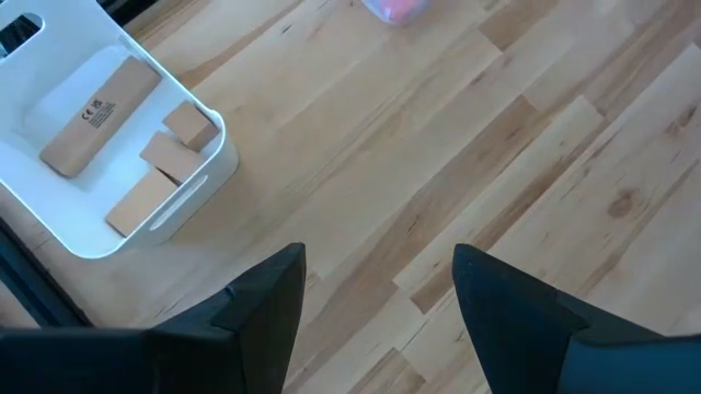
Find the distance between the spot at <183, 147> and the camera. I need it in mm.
314 millimeters

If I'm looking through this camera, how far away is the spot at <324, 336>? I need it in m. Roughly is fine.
0.32 meters

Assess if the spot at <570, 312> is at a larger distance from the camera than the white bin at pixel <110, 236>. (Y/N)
N

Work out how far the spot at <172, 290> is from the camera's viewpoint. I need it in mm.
316 millimeters

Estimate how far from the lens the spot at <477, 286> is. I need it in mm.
92 millimeters

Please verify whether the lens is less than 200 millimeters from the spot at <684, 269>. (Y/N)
N

